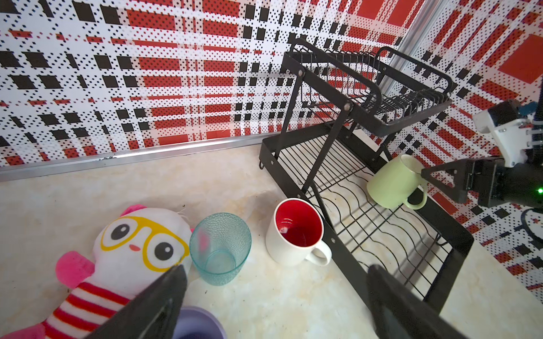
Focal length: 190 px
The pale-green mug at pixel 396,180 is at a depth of 40.5 cm.
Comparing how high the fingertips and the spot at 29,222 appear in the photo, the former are lower.
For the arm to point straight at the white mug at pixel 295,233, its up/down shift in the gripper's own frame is 18.9 cm down.
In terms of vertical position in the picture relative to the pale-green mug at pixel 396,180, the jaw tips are further down.
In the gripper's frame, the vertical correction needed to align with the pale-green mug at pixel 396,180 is 11.8 cm down.
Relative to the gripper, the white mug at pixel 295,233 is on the right.
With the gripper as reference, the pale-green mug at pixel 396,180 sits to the right.
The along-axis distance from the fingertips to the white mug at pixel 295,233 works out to 21.6 cm.
